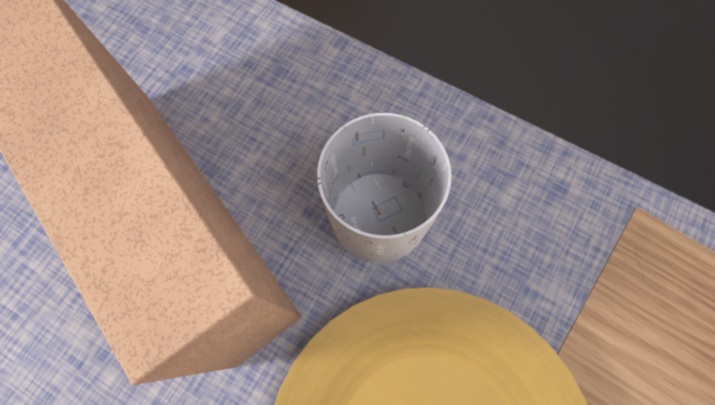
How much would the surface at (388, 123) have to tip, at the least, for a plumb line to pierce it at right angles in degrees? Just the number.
90
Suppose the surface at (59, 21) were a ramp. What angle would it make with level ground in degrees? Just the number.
0
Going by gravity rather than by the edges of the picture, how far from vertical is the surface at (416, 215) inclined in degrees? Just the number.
90
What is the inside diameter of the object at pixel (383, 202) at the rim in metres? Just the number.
0.08
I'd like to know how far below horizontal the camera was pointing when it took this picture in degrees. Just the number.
73
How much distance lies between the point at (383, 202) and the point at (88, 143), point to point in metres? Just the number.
0.23
